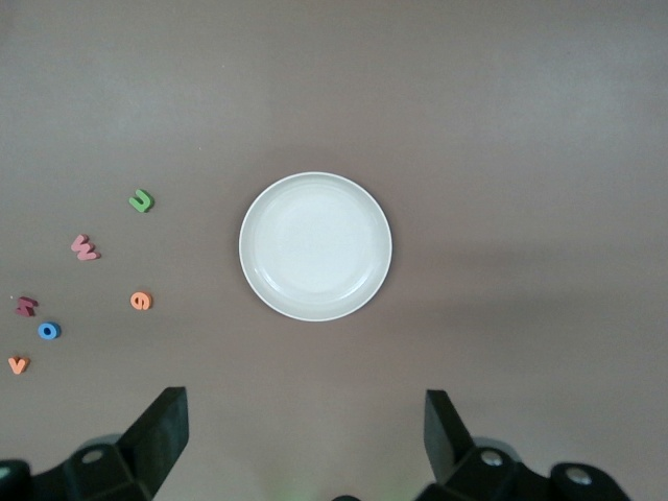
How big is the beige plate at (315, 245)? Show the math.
Actual size ≈ 20.0 cm
Edges: (238, 247), (391, 247)
Apparent size = 391 - 238 = 153 px
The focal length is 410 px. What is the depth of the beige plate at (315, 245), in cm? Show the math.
Depth = focal length · actual size / apparent size = 410 · 20.0 / 153 = 53.6 cm
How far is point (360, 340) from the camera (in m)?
0.578
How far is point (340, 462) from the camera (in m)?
0.620
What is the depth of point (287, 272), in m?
0.551
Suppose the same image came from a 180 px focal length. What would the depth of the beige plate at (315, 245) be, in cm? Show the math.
Depth = focal length · actual size / apparent size = 180 · 20.0 / 153 = 23.5 cm
